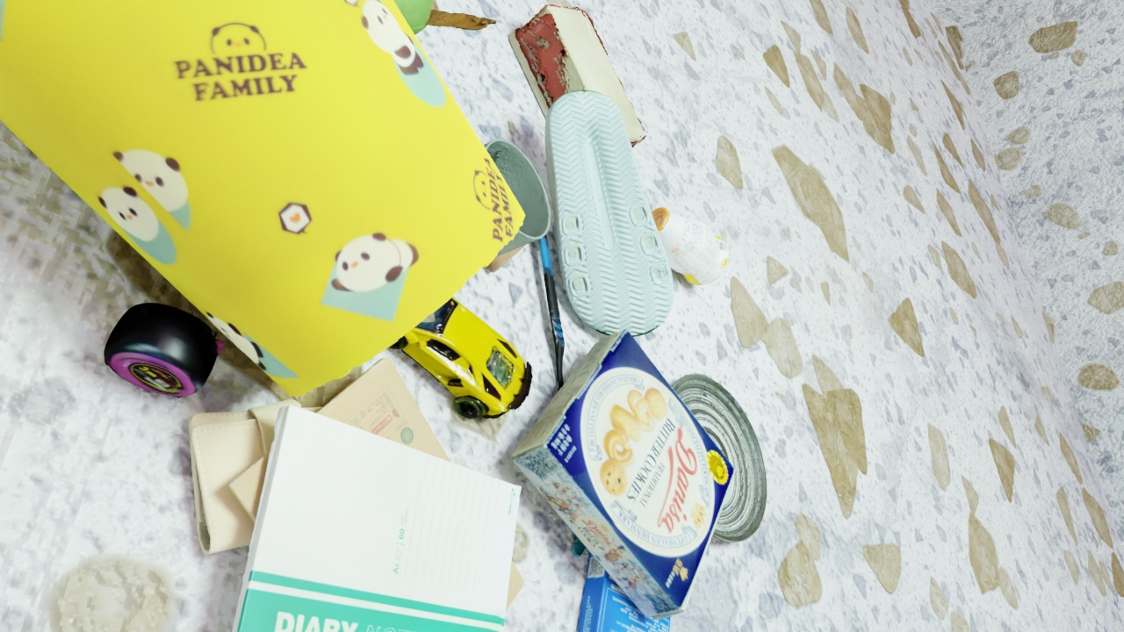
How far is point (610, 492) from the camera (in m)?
0.68
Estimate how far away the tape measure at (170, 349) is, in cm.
46.2
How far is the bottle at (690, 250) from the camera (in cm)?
92.5
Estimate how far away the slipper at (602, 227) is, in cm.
79.4
